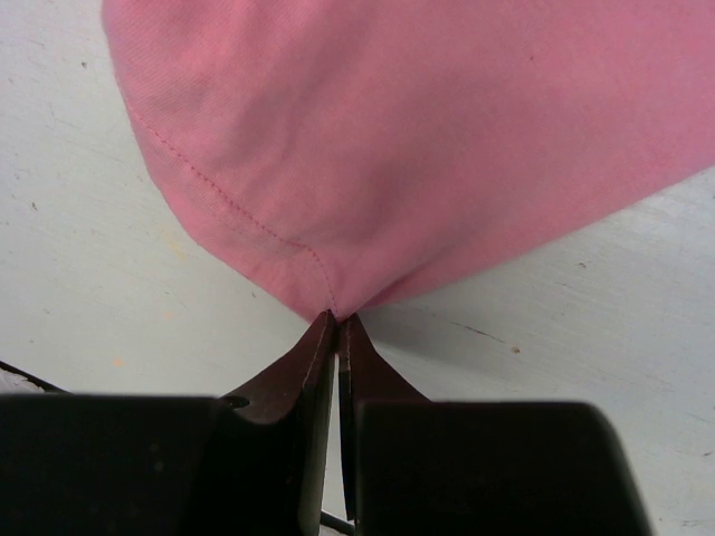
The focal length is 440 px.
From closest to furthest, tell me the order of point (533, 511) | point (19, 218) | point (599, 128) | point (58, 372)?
point (533, 511), point (599, 128), point (19, 218), point (58, 372)

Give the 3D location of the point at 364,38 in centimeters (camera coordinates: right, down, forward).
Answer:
(0.1, -5.1, 9.4)

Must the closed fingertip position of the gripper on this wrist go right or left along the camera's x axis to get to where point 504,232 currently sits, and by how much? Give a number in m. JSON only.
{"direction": "right", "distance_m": 0.043}

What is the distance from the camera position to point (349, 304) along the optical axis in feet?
0.449

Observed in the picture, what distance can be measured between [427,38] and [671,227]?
69mm

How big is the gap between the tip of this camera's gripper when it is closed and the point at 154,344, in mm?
97

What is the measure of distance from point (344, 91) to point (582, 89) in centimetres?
5.1

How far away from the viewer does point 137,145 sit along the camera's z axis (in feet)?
0.440

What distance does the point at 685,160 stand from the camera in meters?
0.089

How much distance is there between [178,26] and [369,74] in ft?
0.159

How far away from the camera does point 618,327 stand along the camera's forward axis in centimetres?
11.7

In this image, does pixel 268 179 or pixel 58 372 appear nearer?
pixel 268 179

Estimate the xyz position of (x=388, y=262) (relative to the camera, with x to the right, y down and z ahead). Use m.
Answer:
(0.009, -0.003, 0.124)

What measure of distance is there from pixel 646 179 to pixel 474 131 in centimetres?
3.8

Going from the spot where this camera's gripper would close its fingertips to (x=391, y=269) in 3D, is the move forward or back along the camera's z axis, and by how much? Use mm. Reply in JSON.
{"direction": "back", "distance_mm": 24}

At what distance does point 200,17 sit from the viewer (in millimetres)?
102

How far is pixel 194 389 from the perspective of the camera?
0.205 m

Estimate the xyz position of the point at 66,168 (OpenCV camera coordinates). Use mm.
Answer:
(-101, -37, 150)

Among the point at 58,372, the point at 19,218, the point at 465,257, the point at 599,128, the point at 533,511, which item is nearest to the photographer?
the point at 533,511

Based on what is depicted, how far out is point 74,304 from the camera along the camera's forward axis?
0.197 meters

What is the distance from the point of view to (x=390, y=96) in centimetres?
10.0

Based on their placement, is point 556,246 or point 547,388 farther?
point 547,388

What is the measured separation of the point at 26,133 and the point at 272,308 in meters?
0.102

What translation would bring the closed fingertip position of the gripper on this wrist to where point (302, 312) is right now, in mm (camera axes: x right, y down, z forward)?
(-13, -4, -1)

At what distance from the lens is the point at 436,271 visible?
0.407 feet

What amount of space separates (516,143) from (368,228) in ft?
0.143

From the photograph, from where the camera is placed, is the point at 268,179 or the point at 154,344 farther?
the point at 154,344
